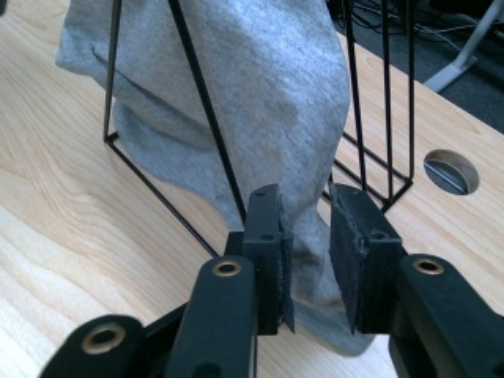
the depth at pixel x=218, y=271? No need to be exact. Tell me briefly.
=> Roughly 69 millimetres from the viewpoint.
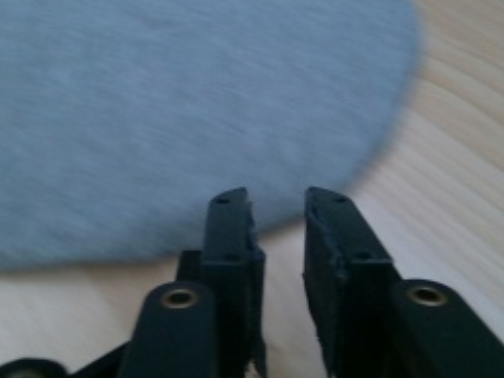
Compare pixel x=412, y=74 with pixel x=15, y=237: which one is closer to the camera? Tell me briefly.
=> That would be pixel x=15, y=237.
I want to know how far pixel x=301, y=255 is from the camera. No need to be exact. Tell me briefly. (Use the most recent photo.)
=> The depth is 143 millimetres.
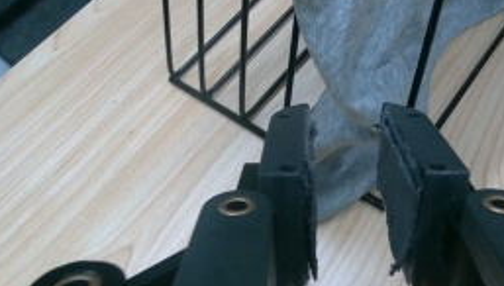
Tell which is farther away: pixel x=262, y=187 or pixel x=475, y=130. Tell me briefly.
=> Pixel x=475, y=130, I'd say.
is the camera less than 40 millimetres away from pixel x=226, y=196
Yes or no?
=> no
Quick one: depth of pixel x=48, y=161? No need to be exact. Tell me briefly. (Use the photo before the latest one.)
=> About 162 millimetres from the camera.
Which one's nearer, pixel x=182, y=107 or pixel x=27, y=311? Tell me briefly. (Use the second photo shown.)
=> Looks like pixel x=27, y=311.
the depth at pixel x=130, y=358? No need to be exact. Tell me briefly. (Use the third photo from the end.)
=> 53 millimetres, roughly.
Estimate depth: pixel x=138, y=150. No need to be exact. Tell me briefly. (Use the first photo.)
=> Estimated at 270 millimetres.
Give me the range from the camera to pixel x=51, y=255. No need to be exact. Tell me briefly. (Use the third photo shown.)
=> Pixel x=51, y=255 sits about 242 millimetres away.
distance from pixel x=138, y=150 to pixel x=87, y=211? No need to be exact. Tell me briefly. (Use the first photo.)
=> 58 millimetres
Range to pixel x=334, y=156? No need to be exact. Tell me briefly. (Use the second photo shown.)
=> It's roughly 161 millimetres from the lens.
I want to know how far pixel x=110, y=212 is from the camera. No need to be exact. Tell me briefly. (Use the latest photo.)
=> Roughly 245 millimetres from the viewpoint.
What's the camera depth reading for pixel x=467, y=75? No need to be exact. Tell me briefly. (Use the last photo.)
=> Roughly 224 millimetres from the viewpoint.
